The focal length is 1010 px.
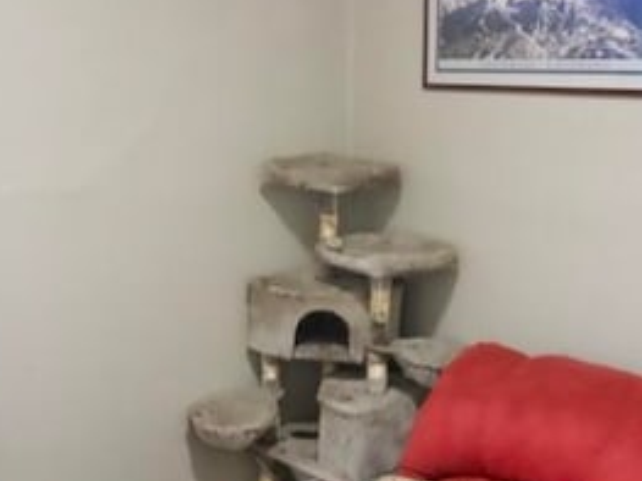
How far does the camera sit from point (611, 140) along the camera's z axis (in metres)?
2.85

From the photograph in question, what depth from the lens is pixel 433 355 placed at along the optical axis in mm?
3208

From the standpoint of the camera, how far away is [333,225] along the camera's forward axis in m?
3.48

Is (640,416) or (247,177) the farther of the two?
(247,177)

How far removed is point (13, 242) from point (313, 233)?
3.68 ft

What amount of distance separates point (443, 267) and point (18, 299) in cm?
136

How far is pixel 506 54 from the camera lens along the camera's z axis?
10.2 ft

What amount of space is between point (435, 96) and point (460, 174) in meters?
0.28

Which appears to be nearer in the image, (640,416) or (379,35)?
(640,416)

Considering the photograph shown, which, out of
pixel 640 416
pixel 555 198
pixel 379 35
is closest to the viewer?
pixel 640 416

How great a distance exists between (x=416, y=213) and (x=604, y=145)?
2.63ft

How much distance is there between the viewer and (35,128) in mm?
2993

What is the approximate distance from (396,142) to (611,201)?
902 millimetres

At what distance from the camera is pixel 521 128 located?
3.10 meters

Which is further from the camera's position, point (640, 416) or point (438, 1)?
point (438, 1)

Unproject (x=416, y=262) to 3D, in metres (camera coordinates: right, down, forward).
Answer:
(0.30, 0.07, 3.19)

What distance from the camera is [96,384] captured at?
3.23 metres

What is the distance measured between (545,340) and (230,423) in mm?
1039

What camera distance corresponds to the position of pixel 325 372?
3.49 meters

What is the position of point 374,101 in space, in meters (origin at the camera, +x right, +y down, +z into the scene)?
(0.19, -0.49, 3.61)

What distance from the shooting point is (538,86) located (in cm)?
302

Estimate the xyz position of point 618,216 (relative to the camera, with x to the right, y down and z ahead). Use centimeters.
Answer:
(83, -7, 285)

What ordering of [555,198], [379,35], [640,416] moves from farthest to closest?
[379,35], [555,198], [640,416]
